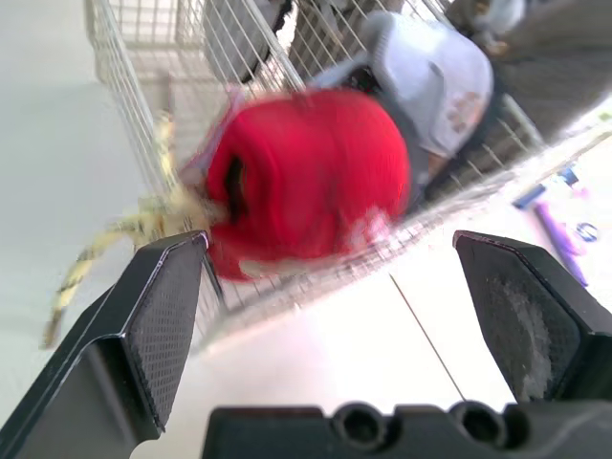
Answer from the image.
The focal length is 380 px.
Along the viewing direction, how far away is the spot at pixel [382, 168] (inches)? Round it. Digits only.
5
How far do you reckon the spot at pixel [532, 323] is from the spot at pixel [177, 64] (inches)? Round it. Digits only.
14
Compute the norm of the vector from the spot at pixel [499, 311] to the spot at pixel [317, 213]. I need it in inches. Round it. Digits only.
2
which one closer to camera, the spot at pixel [532, 323] or the spot at pixel [603, 54]?
spot at pixel [532, 323]
Now determine: the spot at pixel [177, 64] or the spot at pixel [317, 213], which is farther from the camera?
spot at pixel [177, 64]
Tell me how far into the scene the spot at pixel [499, 311] sits, measured from the camera. I need it in inches. Round it. Digits only.
3
If I'm looking through this camera, how far away is the spot at pixel [142, 422] (inches)? Round it. Digits only.
3
